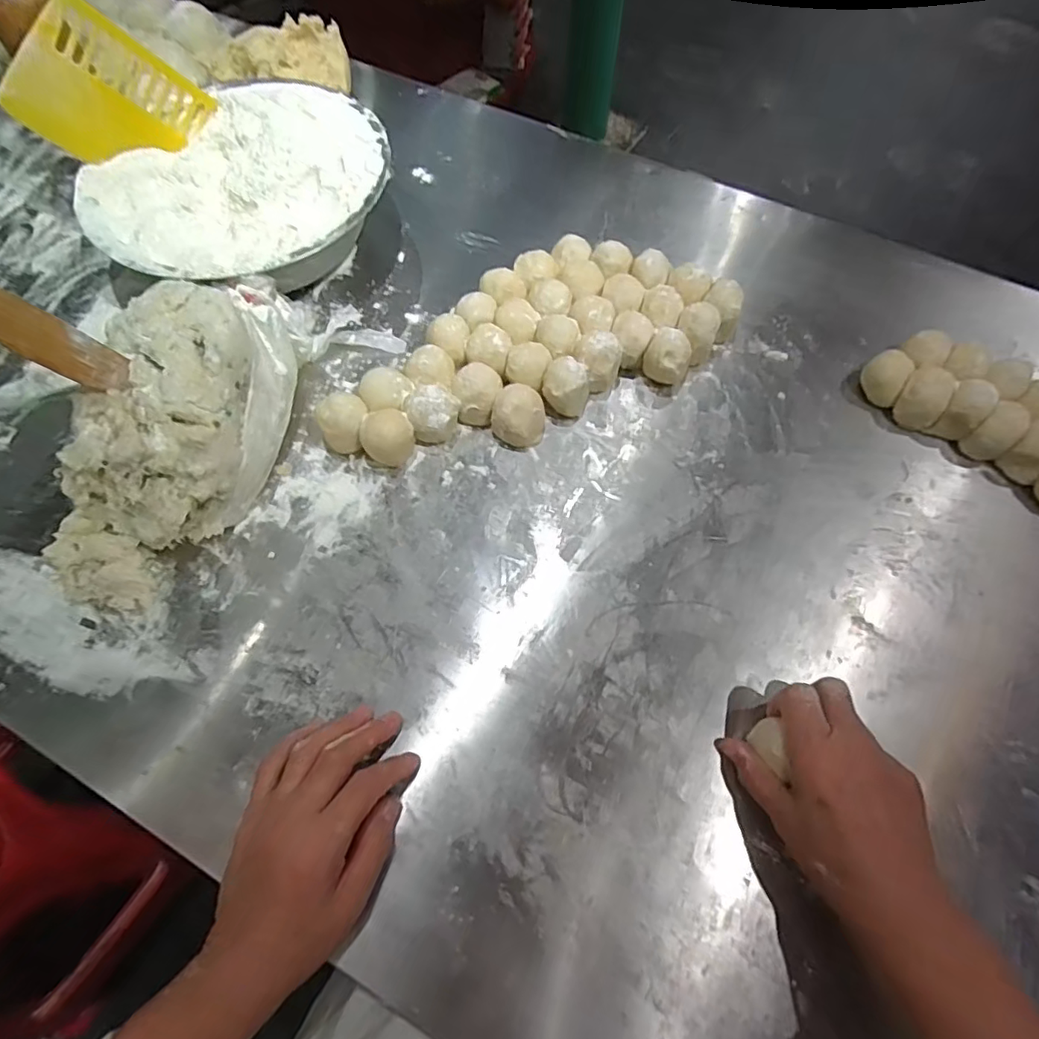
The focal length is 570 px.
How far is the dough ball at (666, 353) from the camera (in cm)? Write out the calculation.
Edge pixels: (666, 327), (666, 386)
Physical size ≈ 5.3 cm
Size in pixels = 386 − 327 = 59 px
Depth = focal length × physical size / size in pixels = 570 × 5.3 / 59 = 51.2 cm
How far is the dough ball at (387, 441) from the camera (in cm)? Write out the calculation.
Edge pixels: (388, 408), (388, 468)
Physical size ≈ 5.0 cm
Size in pixels = 468 − 408 = 60 px
Depth = focal length × physical size / size in pixels = 570 × 5.0 / 60 = 47.5 cm
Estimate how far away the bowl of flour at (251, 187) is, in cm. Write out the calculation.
Edge pixels: (75, 179), (388, 179)
Physical size ≈ 30.9 cm
Size in pixels = 388 − 75 = 313 px
Depth = focal length × physical size / size in pixels = 570 × 30.9 / 313 = 56.3 cm
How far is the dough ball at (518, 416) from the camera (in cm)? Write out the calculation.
Edge pixels: (518, 383), (518, 449)
Physical size ≈ 5.7 cm
Size in pixels = 449 − 383 = 66 px
Depth = focal length × physical size / size in pixels = 570 × 5.7 / 66 = 49.2 cm
